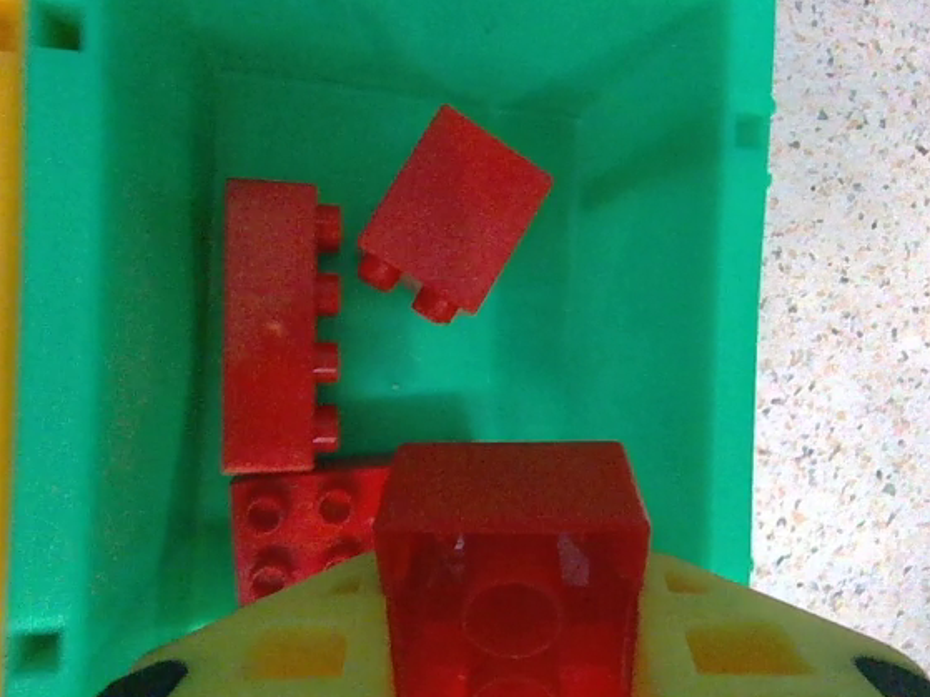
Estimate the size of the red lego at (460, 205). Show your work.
Actual size: about 3.8 cm
Opposite edges: (414, 280), (500, 142)
Size in the image = sqrt((500 - 414)^2 + (280 - 142)^2) = 163 px
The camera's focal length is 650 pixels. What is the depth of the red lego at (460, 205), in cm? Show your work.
Distance = focal length * actual size / size in the image = 650 * 3.8 / 163 = 15.2 cm
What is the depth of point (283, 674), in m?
0.066
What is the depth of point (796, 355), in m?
0.212
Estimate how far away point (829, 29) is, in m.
0.212
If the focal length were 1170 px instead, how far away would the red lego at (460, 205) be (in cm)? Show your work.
Distance = focal length * actual size / size in the image = 1170 * 3.8 / 163 = 27.3 cm
